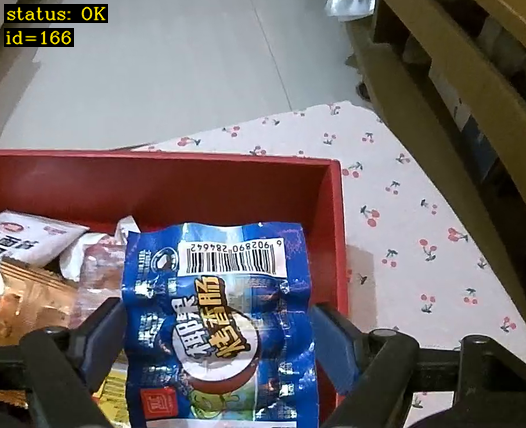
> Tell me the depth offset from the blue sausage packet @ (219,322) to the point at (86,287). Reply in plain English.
Looks like 7.0 cm.
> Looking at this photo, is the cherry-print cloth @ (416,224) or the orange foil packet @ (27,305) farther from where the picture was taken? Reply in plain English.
the cherry-print cloth
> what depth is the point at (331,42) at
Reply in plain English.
Looks like 97.2 cm.
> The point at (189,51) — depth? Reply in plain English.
About 94.9 cm.
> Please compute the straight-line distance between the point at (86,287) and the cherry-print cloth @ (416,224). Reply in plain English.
Roughly 22.1 cm.
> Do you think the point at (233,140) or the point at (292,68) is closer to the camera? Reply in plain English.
The point at (233,140) is in front.
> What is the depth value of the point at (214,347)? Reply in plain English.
That's 13.1 cm.
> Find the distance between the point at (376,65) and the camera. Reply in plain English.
Depth: 68.6 cm.
